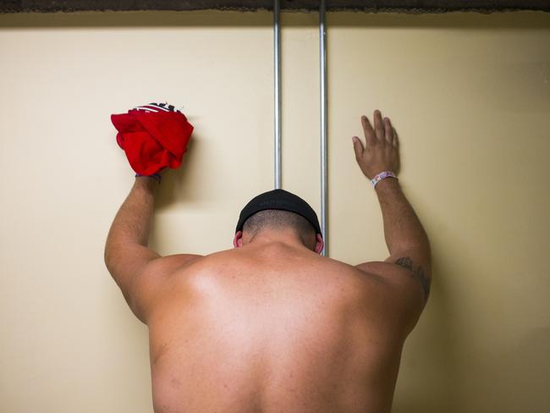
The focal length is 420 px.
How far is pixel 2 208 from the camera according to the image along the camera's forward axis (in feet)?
4.09

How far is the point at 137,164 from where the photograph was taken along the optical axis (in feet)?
3.69

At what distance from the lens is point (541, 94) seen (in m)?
1.31

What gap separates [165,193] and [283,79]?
0.49 meters

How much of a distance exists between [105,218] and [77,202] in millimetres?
97

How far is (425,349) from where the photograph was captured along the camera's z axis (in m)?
1.26

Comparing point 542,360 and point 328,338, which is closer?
point 328,338

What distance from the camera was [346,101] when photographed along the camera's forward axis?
4.14 feet

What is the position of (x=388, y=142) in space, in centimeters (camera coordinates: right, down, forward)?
(34, -19, 124)

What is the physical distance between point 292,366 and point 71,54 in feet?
3.60

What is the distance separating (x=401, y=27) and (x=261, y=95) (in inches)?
18.8

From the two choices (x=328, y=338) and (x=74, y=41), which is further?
(x=74, y=41)

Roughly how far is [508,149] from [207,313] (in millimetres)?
1060

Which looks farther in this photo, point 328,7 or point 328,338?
point 328,7

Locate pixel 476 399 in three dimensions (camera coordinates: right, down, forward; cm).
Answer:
(62, 59, 128)

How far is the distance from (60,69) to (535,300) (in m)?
1.61

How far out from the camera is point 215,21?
4.08 feet

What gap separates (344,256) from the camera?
126 centimetres

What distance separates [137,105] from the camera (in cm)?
124

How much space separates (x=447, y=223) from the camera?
128cm

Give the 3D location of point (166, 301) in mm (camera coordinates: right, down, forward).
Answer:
(-213, 187, 821)
